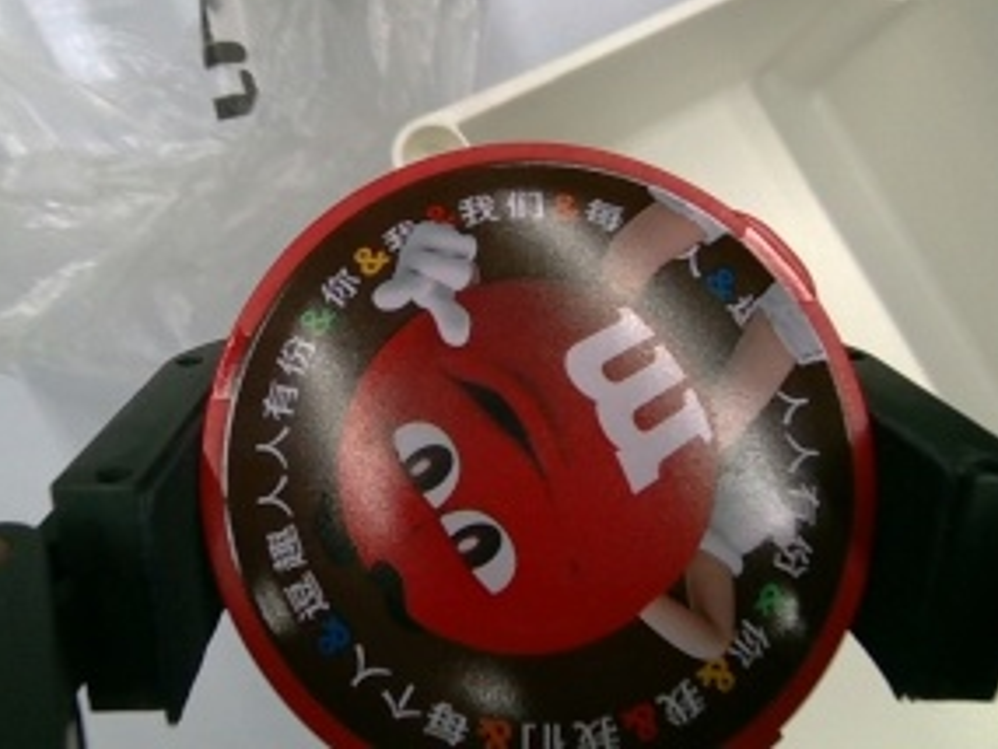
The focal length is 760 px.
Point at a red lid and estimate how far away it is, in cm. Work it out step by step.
Position in the image: (537, 463)
Endpoints: (204, 446), (866, 446)
Size in pixels = 866 − 204 = 662 px
Real size ≈ 6.5 cm
Depth = focal length × real size / size in pixels = 760 × 6.5 / 662 = 7.5 cm
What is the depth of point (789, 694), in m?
0.072
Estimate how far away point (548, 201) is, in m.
0.076
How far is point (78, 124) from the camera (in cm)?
24.6
